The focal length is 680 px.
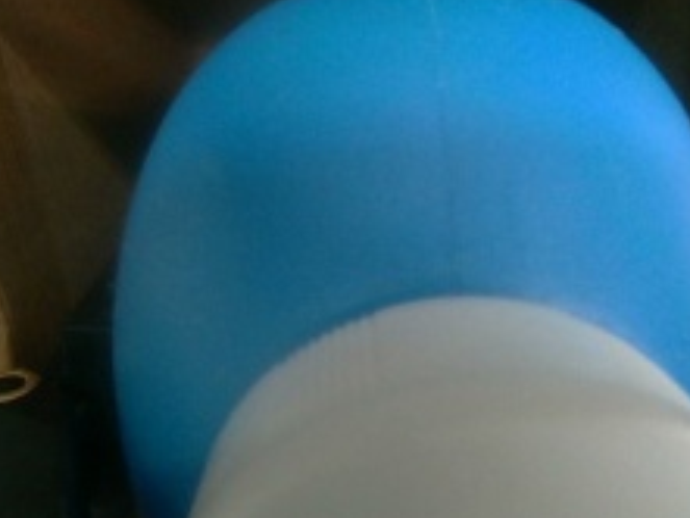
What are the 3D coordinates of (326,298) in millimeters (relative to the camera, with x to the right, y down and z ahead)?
(-2, 4, 76)

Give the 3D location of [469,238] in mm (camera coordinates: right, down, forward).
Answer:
(14, -2, 76)

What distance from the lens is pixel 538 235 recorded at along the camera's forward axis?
7.7cm

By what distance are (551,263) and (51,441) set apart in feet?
0.193

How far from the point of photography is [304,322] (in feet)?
0.252

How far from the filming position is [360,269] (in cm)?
7.6

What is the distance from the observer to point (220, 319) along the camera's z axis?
7.9 cm

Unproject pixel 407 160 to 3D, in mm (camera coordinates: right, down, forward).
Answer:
(7, -11, 76)

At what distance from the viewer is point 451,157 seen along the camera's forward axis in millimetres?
77

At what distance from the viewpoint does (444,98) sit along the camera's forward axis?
0.077m

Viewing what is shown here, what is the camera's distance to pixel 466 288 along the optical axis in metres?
0.076

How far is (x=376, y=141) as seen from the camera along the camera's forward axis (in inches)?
3.01

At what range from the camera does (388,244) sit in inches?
3.00
